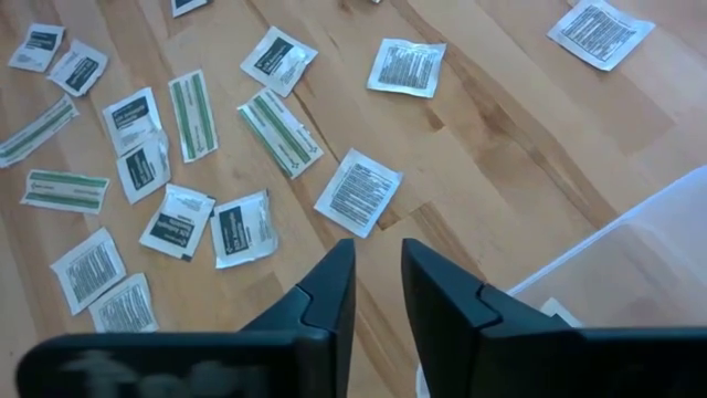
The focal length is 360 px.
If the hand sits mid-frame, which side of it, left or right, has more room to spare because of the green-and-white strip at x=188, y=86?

Right

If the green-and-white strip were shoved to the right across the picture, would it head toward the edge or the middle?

The middle

